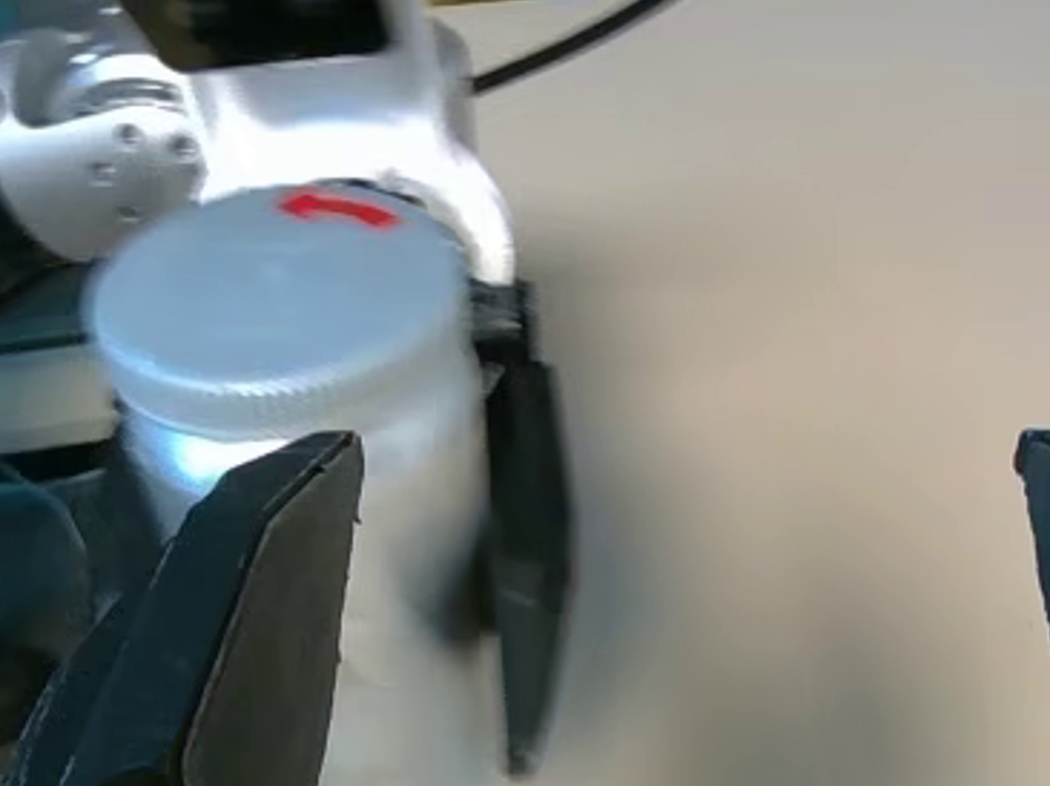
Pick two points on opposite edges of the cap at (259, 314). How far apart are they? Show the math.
Physical size ~ 5.2 cm
Opposite edges: (91, 330), (465, 296)
Size in pixels = sqrt((465 - 91)**2 + (330 - 296)**2) = 376 px
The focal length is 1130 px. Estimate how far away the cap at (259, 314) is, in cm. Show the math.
Depth = focal length * physical size / size in pixels = 1130 * 5.2 / 376 = 15.6 cm
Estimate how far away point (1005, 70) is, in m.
0.633
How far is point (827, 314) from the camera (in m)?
0.466
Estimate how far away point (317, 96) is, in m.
0.229
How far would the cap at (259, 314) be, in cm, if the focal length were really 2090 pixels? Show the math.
Depth = focal length * physical size / size in pixels = 2090 * 5.2 / 376 = 28.9 cm
